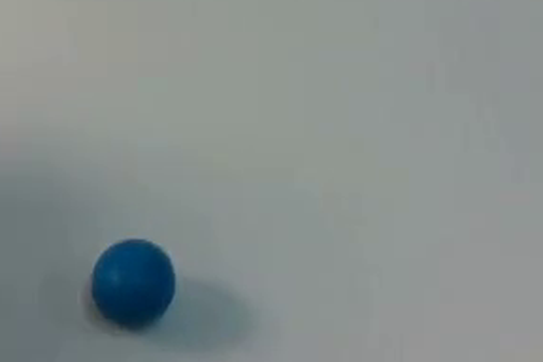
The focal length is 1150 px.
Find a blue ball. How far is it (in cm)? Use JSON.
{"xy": [131, 274], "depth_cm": 56.7}
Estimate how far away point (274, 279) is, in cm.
62.0
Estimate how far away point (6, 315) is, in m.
0.591
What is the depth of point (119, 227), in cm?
63.6
